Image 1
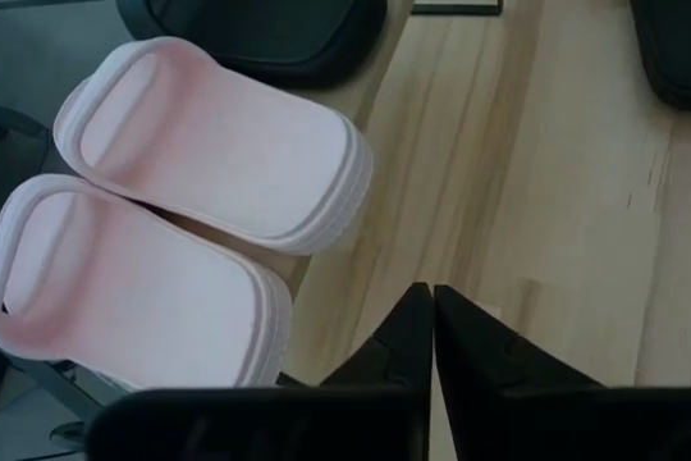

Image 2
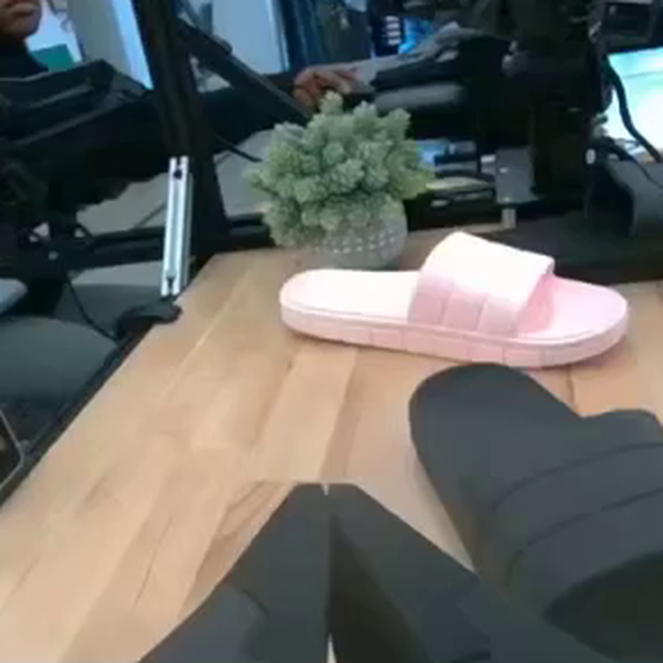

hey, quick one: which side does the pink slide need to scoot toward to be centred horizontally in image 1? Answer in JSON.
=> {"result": "right"}
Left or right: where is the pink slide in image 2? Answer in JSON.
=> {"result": "right"}
